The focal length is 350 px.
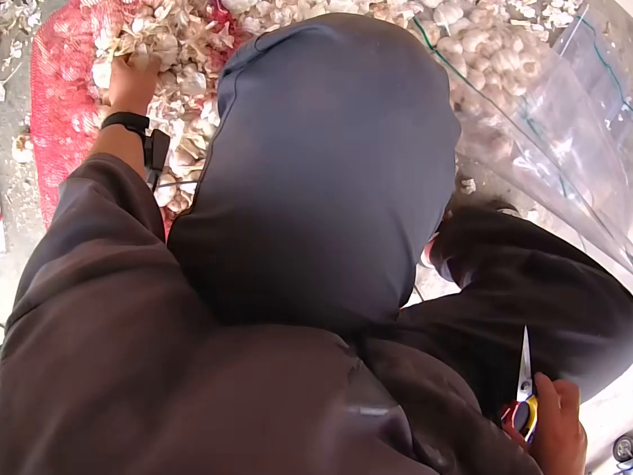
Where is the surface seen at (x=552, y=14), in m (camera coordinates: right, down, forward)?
(0.513, -0.523, 0.528)

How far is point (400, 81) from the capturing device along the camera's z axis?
16.6cm

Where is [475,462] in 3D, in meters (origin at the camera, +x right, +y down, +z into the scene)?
(0.108, 0.154, 0.185)

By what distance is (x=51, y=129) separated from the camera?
461 millimetres

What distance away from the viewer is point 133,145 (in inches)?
14.20

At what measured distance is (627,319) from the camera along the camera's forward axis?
0.909 ft

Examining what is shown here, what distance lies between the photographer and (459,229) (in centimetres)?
66.1

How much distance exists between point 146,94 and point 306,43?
0.346 meters

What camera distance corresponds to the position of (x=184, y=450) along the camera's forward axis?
10.7 centimetres

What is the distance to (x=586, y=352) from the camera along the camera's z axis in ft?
0.948

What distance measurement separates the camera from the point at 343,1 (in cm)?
49.0

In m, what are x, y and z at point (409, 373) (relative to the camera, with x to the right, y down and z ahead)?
(0.067, 0.098, 0.232)

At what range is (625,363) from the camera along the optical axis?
285 mm

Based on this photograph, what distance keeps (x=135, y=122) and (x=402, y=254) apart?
35.3 cm
